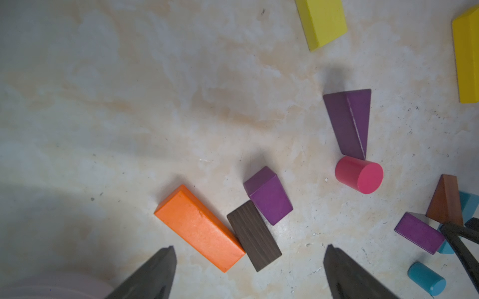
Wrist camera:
(1) The pink cylinder at (360, 173) — how wide is it in reality?
Solution: 1.1 in
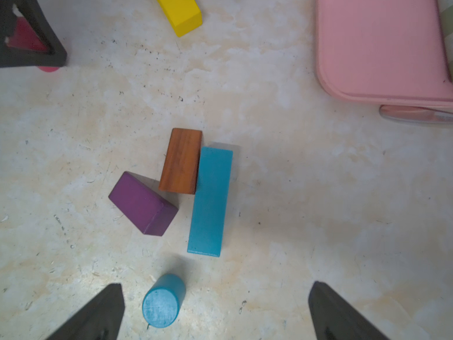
(2) The teal bar at (215, 162) — how wide is it in reality?
Solution: 1.1 in
